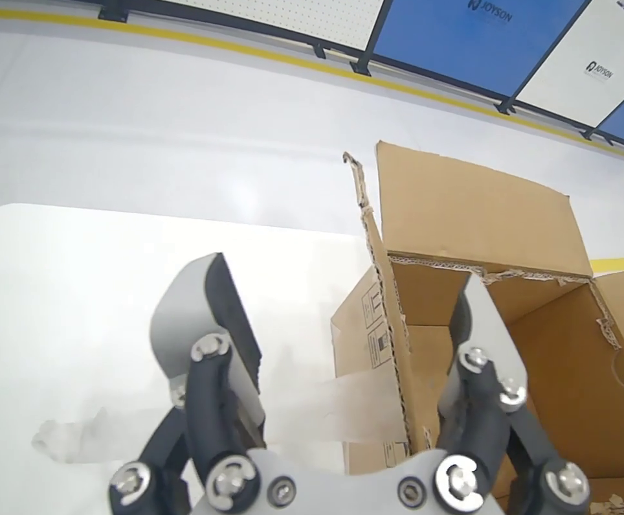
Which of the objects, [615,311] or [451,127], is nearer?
[615,311]

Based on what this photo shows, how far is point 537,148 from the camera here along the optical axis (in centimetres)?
248.2

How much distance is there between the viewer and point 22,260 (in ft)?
1.144

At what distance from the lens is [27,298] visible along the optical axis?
12.98 inches

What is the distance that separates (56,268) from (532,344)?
0.615 metres

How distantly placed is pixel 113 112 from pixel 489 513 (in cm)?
169.2

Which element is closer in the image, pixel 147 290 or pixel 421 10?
pixel 147 290

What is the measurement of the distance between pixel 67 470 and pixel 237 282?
0.234 metres

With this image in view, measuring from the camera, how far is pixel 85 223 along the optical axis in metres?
0.390

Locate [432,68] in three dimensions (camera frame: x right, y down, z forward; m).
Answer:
(0.906, -1.443, 2.302)

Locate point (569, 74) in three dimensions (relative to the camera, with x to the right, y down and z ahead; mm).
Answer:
(2236, -1622, 2434)

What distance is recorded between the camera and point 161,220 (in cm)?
41.9

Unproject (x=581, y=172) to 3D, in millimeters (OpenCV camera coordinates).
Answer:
(2429, -784, 2514)

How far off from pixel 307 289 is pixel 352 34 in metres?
2.223

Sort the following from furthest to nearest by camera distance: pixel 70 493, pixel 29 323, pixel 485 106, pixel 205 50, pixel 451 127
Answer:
pixel 485 106
pixel 451 127
pixel 205 50
pixel 29 323
pixel 70 493

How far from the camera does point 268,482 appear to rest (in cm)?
6.3

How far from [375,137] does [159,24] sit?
4.471 ft

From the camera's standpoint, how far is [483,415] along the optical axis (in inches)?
2.90

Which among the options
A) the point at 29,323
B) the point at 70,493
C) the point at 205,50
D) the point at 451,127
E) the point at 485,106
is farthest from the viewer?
the point at 485,106

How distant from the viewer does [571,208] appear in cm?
38.6

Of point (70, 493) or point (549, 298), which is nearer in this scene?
point (70, 493)

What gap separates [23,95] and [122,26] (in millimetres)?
739

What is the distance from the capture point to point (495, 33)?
2115 millimetres
